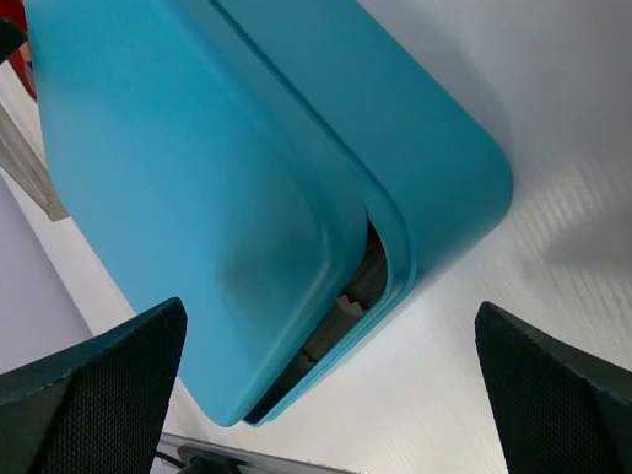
(1) Is the lid at (211, 194) at a distance of less than 0.09 metres from the tips of the gripper fingers? Return JSON.
Solution: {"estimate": true}
